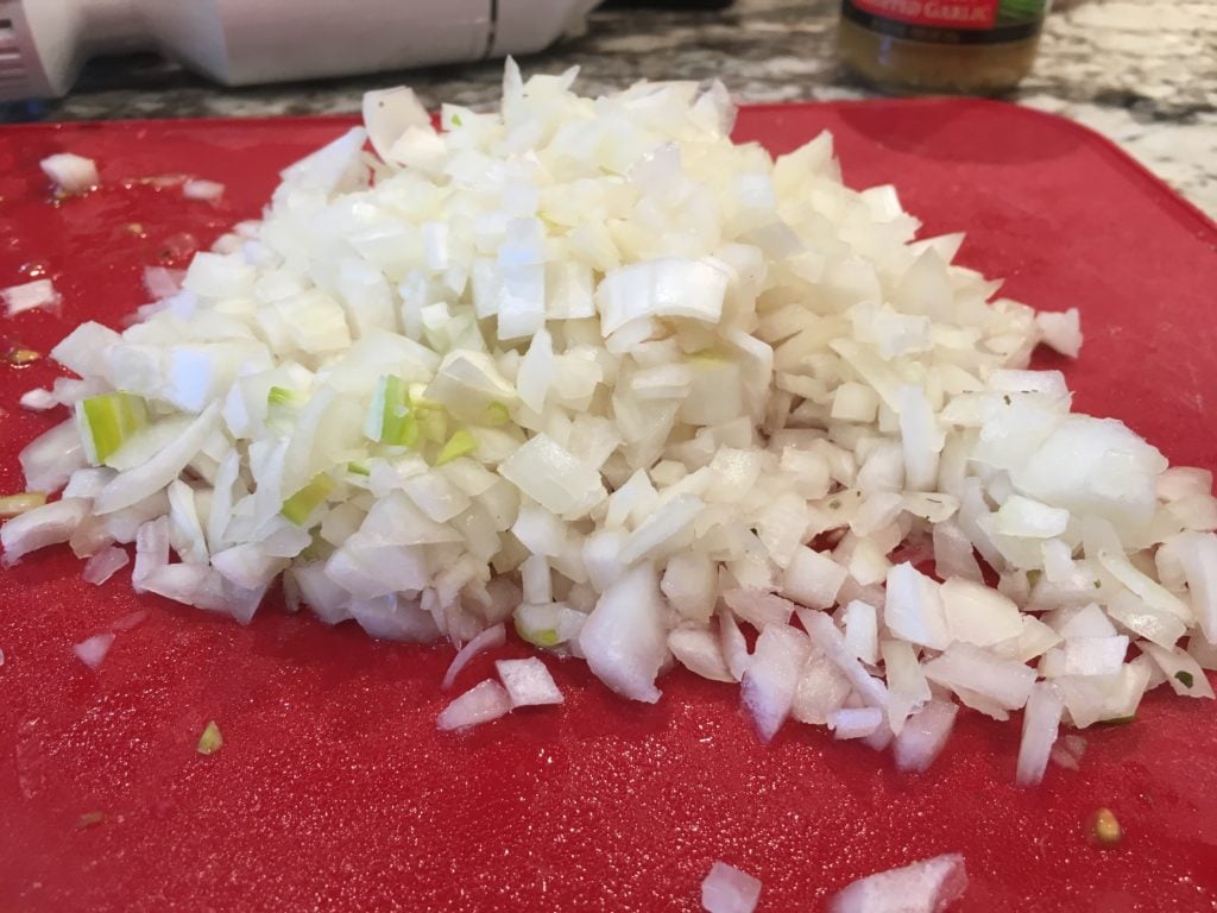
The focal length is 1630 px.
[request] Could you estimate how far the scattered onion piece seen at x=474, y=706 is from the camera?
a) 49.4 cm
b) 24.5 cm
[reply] b)
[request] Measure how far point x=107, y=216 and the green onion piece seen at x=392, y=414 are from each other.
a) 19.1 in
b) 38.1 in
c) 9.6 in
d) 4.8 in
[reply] d)
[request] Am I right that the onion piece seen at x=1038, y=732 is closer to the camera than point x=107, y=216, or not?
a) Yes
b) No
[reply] a)
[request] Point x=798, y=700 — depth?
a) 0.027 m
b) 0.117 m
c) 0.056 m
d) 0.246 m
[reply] d)
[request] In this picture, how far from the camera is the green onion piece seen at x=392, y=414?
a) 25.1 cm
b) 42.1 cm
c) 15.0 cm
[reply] a)
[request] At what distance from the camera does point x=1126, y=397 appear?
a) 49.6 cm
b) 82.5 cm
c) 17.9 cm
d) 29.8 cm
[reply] d)
